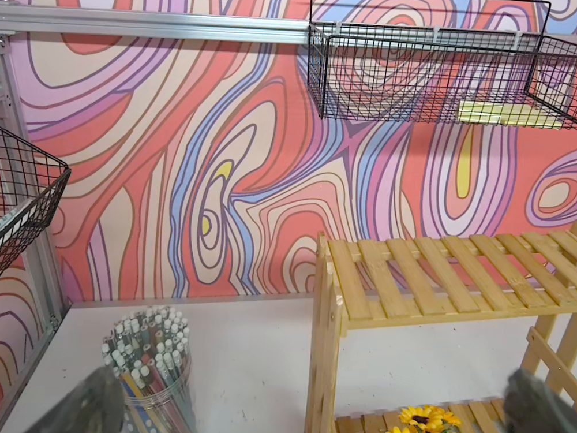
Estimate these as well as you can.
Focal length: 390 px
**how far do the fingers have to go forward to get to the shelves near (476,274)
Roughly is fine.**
It's 0.21 metres.

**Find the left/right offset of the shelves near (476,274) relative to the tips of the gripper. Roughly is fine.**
Maybe 0.16 metres right.

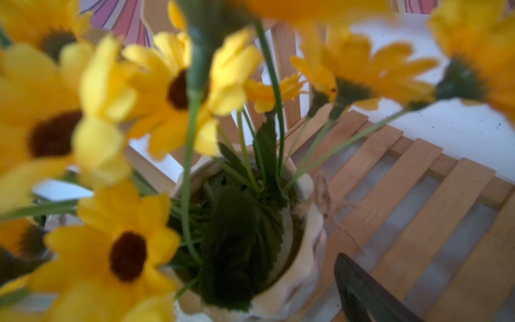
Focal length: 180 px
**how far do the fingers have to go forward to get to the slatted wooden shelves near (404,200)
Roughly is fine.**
It's 0.06 metres.

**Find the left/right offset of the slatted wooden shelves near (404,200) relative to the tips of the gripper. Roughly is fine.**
Maybe 0.13 metres right.

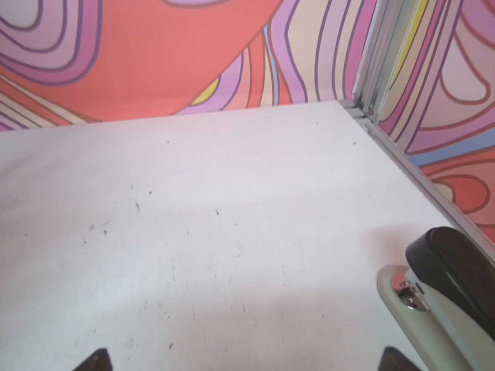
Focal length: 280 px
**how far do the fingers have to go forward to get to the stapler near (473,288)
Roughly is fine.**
It's 0.05 metres.

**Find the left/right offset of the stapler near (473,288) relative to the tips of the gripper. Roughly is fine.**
Maybe 0.12 metres right.

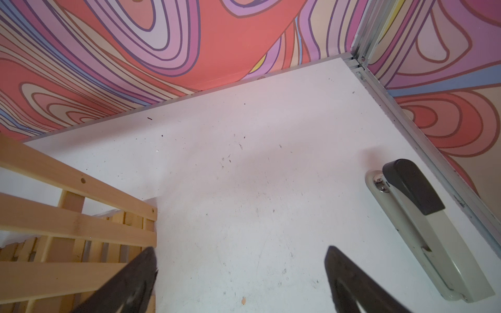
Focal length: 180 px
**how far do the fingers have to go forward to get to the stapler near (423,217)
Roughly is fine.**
It's 0.09 metres.

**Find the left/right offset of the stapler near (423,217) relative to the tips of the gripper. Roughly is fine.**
Maybe 0.21 metres right.

